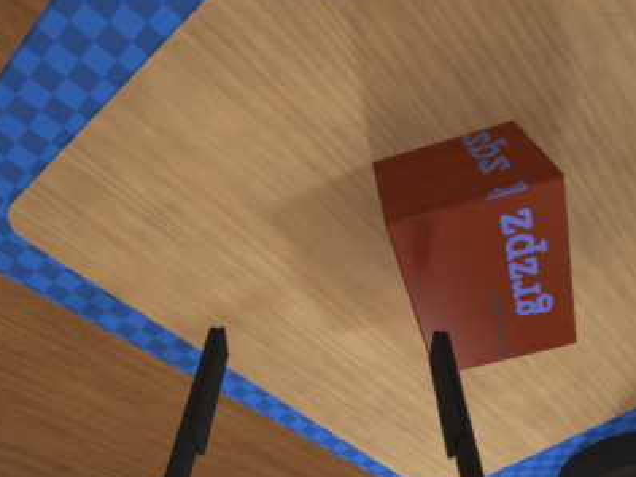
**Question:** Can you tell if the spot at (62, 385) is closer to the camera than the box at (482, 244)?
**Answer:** nope

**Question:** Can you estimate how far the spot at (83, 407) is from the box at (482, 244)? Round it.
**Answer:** approximately 171 centimeters

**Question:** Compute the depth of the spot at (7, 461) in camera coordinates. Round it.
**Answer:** approximately 175 centimeters

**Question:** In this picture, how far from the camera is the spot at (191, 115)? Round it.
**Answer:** approximately 16 centimeters

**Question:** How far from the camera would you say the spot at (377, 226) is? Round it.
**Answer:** approximately 19 centimeters

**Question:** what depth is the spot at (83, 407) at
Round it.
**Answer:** approximately 157 centimeters

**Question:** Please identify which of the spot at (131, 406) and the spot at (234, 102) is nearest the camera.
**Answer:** the spot at (234, 102)

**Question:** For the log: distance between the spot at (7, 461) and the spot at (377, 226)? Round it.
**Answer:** approximately 204 centimeters

